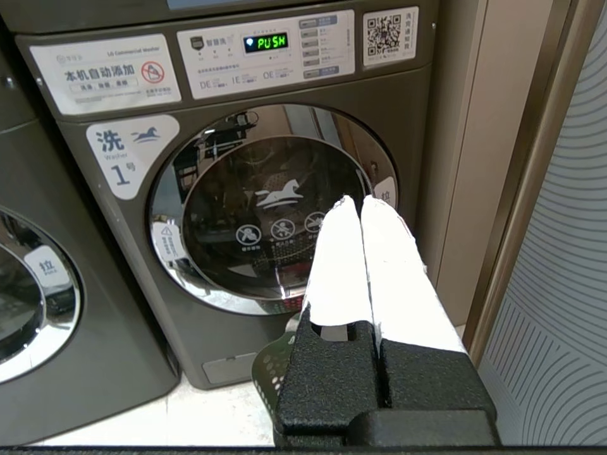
(1) Which would the camera see as farther away: pixel (x=155, y=391) or pixel (x=487, y=219)?
Solution: pixel (x=155, y=391)
(2) Estimate the camera's range to pixel (x=511, y=37). Answer in cm. Roughly is fine.
Solution: 73
(3) Need the farther of pixel (x=500, y=175) and pixel (x=542, y=361) from the camera.
Solution: pixel (x=500, y=175)
(4) how far pixel (x=511, y=37) from pixel (x=542, y=361)
Answer in cm. Roughly is fine.
Solution: 57
(5) From the camera, how far is pixel (x=122, y=341)? Answer in cm. Roughly is fine.
Solution: 103
